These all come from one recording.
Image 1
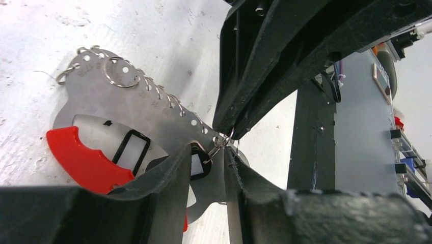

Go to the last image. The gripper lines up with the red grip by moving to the left.
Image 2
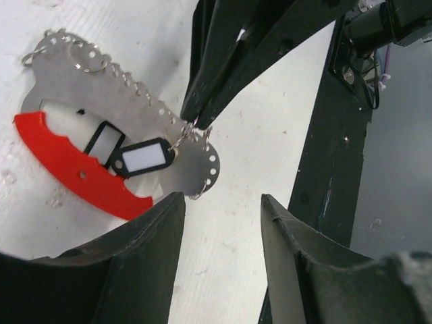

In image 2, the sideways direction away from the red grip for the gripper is right.
